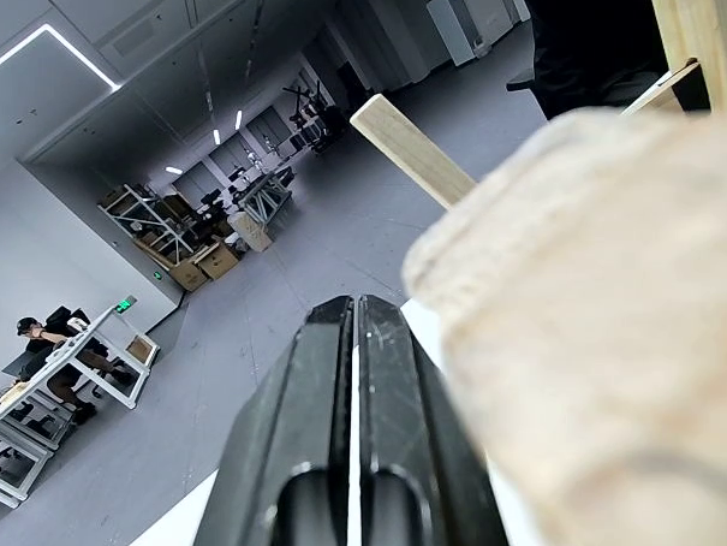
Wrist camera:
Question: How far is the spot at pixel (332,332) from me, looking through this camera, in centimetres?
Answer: 7.5

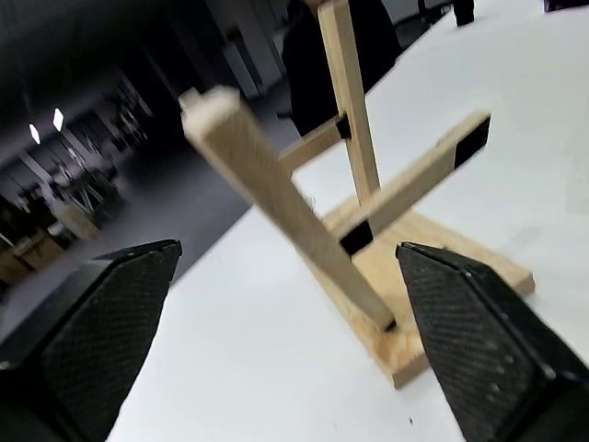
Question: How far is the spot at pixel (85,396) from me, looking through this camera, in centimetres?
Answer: 7.8

